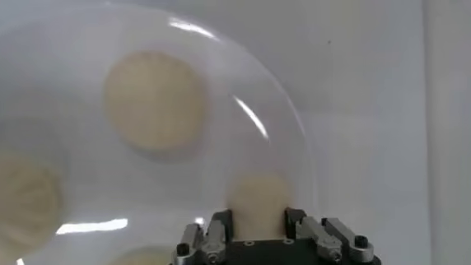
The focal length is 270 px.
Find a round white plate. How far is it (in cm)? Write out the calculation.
Position in the image: (137, 193)
Edge pixels: (20, 152), (307, 152)
Apparent size = 307 - 20 = 287 px
Physical size: about 24.9 cm
Depth = focal length * physical size / apparent size = 270 * 24.9 / 287 = 23.4 cm
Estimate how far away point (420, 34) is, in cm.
34.7
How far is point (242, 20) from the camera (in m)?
0.278
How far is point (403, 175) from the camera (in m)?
0.331
